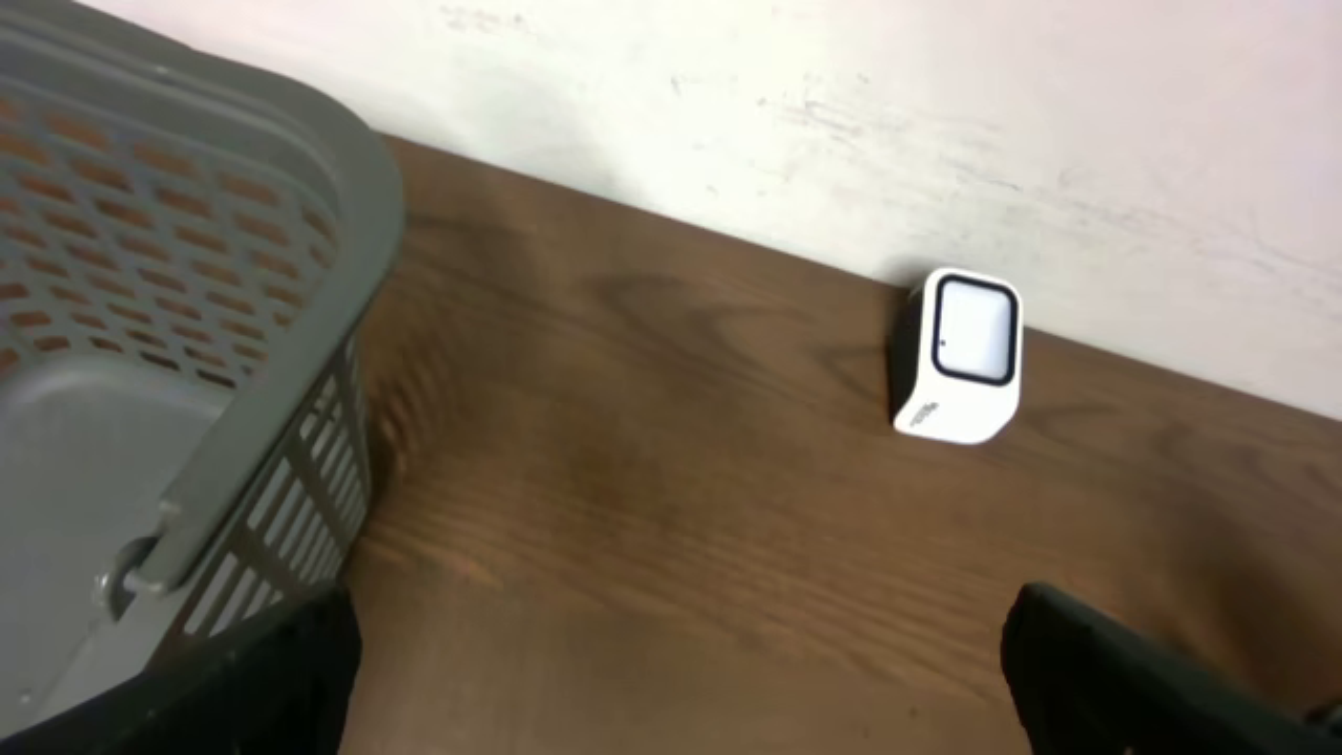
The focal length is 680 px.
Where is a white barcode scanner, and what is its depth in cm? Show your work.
Position in the image: (957, 338)
Endpoints: (950, 440), (960, 271)
Size in pixels = √((960 − 950)² + (440 − 271)²) = 169 px
Physical size ≈ 13.8 cm
Distance from the camera = focal length × physical size ÷ size in pixels = 680 × 13.8 ÷ 169 = 55.5 cm
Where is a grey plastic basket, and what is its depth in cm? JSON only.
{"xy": [202, 185], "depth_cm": 30.4}
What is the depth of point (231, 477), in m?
0.208
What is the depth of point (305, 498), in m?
0.316
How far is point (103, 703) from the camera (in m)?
0.061
